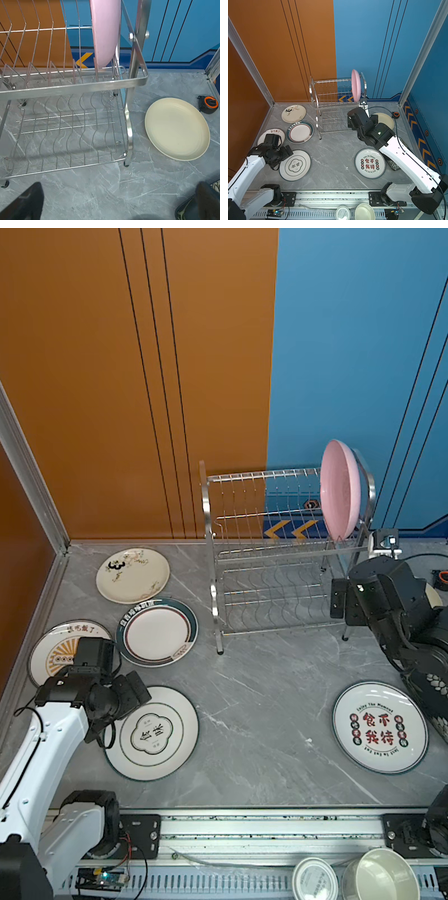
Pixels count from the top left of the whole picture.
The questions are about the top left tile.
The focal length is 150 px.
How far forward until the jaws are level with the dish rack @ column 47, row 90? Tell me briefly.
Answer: About 7.3 centimetres, forward only.
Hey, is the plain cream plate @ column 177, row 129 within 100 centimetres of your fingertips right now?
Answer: Yes
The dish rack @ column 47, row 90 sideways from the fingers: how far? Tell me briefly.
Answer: Just about 6.6 centimetres left.
